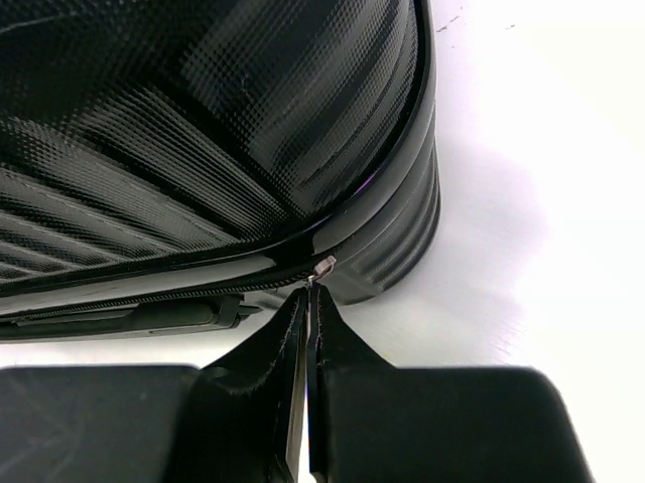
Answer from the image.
Point column 438, row 154 and point column 476, row 330 differ in depth, and the closer of them is point column 476, row 330.
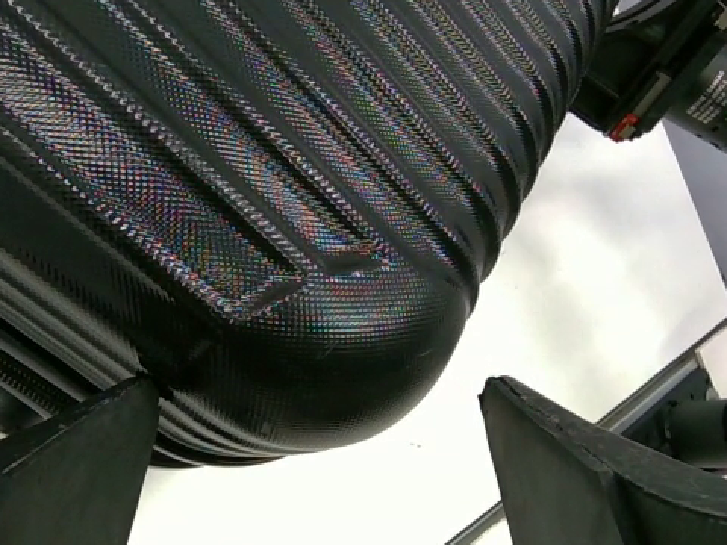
Point column 533, row 498 and point column 312, row 507 differ in depth, and the closer of them is point column 533, row 498.
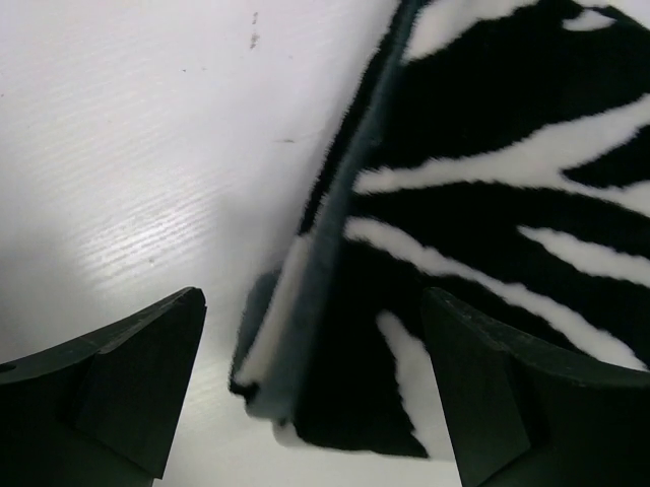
Point column 266, row 472 and point column 9, row 367 differ in depth, and the closer of them is point column 9, row 367.
